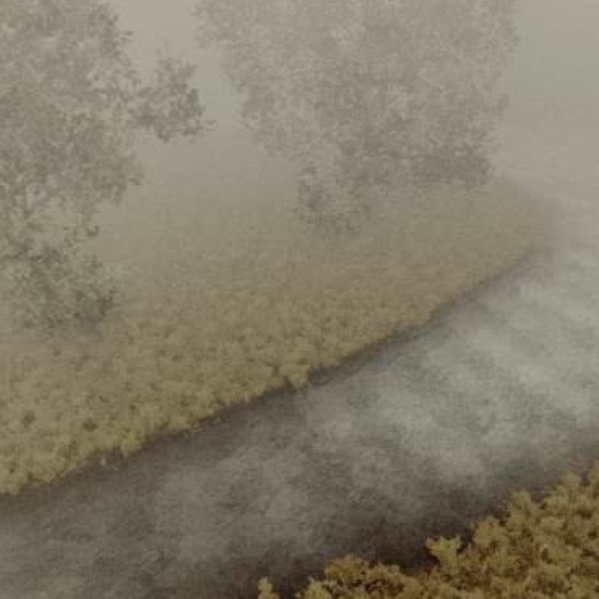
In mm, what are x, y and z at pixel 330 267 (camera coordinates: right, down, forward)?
(1430, -1330, 23484)

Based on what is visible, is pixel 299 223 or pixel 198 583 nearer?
pixel 198 583

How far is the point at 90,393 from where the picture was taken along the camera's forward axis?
53.2 ft

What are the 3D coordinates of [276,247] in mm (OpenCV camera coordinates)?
(-1042, -2400, 26195)

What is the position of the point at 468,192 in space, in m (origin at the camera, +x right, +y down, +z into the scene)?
(8.84, -5.43, 27.39)

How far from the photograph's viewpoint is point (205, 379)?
634 inches

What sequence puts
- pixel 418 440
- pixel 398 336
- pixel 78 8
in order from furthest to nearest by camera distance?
pixel 78 8
pixel 398 336
pixel 418 440

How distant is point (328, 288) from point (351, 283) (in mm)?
980

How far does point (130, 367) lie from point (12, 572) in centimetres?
729

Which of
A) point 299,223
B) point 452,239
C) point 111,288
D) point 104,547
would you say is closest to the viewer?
point 104,547

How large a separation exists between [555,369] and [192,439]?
11.7 meters

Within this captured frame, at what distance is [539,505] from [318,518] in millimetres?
5045

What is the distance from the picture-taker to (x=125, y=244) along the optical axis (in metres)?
27.3

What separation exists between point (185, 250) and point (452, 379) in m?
15.1

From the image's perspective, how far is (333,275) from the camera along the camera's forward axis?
22.4 metres

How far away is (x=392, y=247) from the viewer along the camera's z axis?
25188mm

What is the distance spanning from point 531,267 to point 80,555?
2113 centimetres

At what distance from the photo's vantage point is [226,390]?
16009 millimetres

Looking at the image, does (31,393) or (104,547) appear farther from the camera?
(31,393)

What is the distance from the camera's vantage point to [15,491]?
1269 cm

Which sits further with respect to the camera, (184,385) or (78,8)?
(78,8)

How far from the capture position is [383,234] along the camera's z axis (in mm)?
26473
